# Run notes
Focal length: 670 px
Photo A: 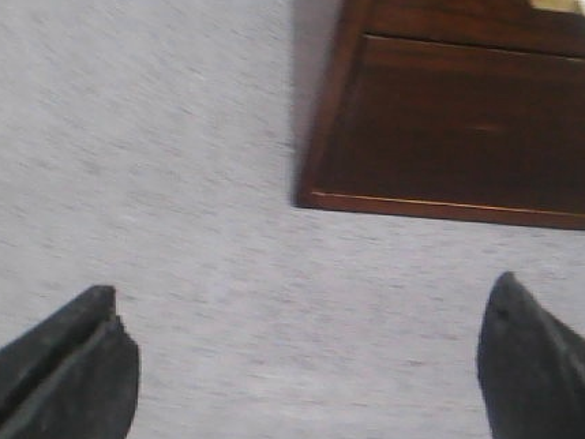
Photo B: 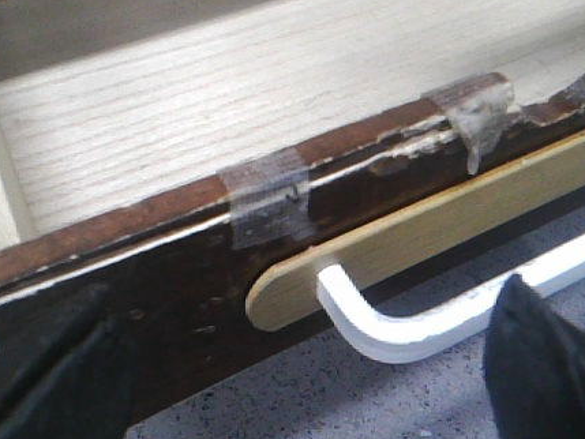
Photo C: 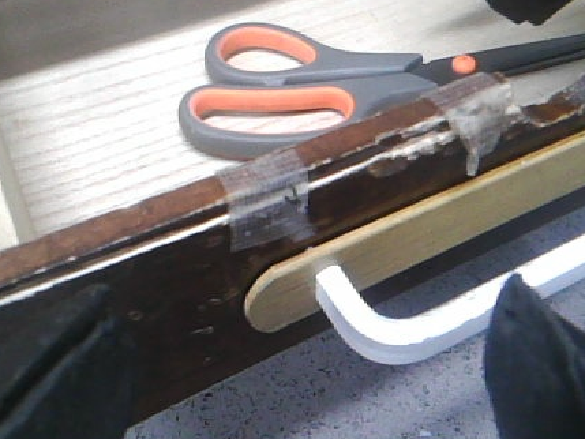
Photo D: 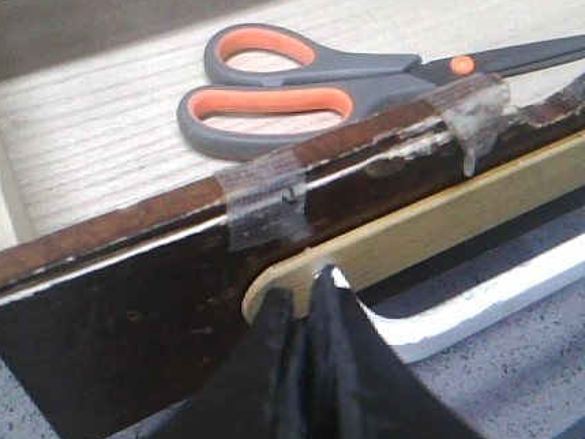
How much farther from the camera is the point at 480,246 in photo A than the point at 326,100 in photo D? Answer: 9.4 cm
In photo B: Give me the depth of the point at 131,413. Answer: around 18.8 cm
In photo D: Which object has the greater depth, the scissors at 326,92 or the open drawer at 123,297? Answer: the scissors
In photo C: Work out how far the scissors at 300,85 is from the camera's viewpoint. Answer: around 26.6 cm
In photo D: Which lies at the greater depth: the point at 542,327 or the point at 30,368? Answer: the point at 542,327
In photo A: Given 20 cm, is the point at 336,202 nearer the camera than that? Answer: no
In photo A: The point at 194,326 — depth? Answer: around 30.4 cm
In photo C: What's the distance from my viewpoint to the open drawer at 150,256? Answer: around 14.5 cm
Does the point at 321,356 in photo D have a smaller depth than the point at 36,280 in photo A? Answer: yes
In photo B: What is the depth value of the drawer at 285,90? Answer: around 27.7 cm
